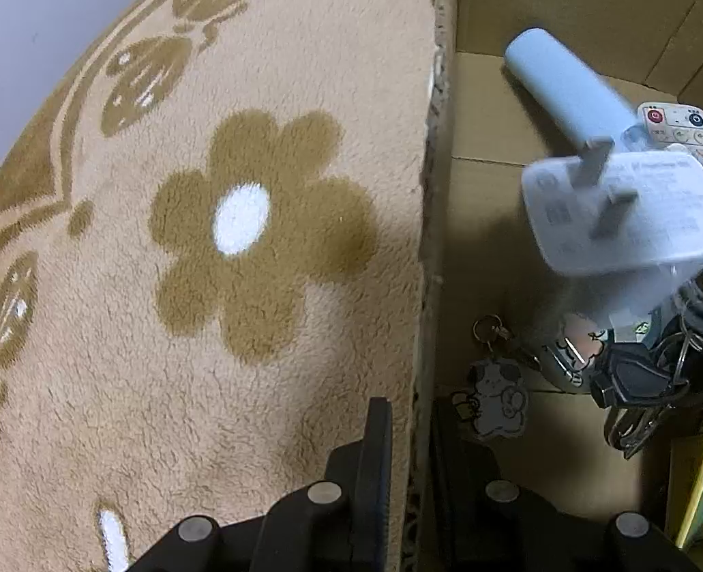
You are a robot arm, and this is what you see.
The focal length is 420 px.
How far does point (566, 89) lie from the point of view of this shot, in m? 0.139
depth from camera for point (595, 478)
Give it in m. 0.135
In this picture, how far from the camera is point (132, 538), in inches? 6.3
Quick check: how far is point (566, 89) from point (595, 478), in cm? 15.8
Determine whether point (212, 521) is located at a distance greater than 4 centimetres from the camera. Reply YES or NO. YES
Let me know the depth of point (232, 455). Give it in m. 0.162
